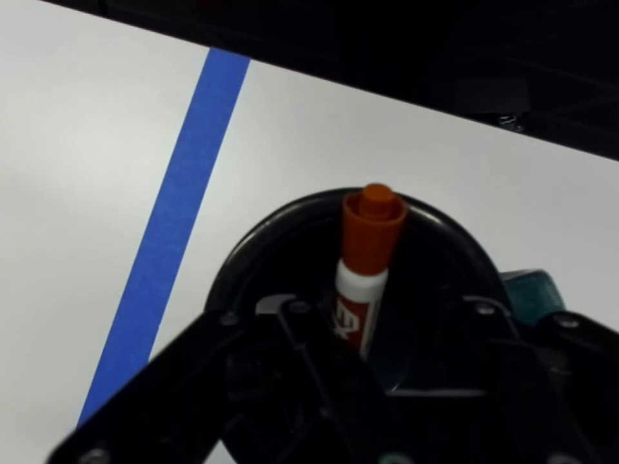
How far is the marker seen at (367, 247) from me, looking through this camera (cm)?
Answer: Somewhere near 14.7 cm.
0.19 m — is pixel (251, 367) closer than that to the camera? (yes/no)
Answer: Yes
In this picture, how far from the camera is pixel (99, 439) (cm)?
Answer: The camera is 7.9 cm from pixel (99, 439).
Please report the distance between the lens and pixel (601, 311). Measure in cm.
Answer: Somewhere near 25.0 cm.
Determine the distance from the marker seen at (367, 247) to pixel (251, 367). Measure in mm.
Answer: ~53 mm
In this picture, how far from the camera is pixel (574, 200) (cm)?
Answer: Roughly 25.7 cm from the viewpoint.
